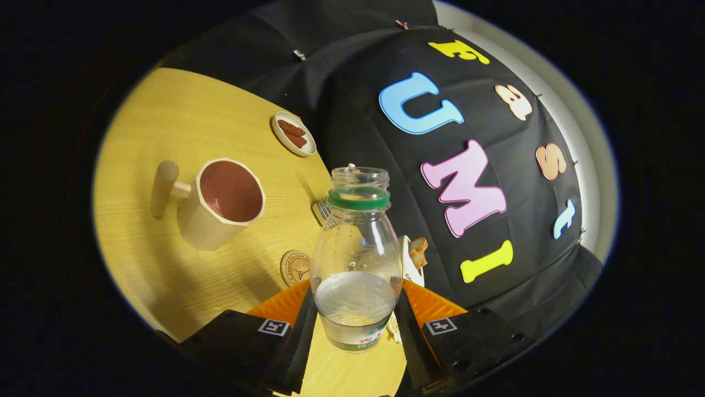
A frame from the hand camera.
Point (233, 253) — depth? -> 8.2 in
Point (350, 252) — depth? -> 3.7 in
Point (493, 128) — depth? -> 21.3 in
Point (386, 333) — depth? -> 15.2 in
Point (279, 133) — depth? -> 18.9 in
